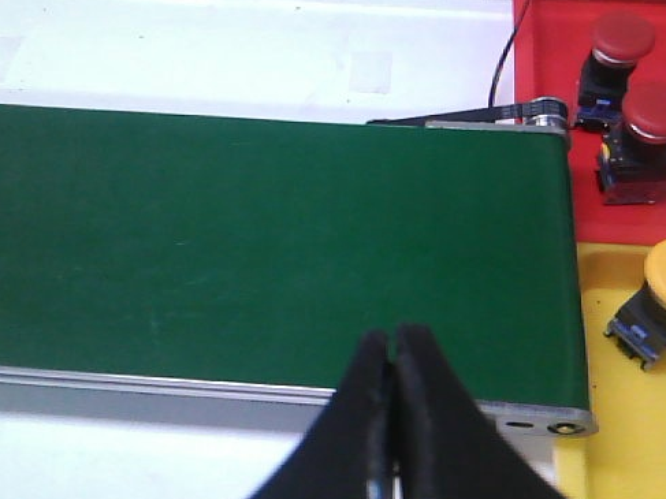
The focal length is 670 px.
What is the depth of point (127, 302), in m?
0.314
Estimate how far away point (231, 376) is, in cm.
29.5
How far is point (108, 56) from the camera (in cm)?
50.0
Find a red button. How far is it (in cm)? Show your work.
Location: (621, 34)
Edges: (592, 36), (654, 36)
Apparent span = 654 - 592 = 62 px
True span ~ 3.5 cm
Depth = focal length * true span / apparent span = 670 * 3.5 / 62 = 37.8 cm
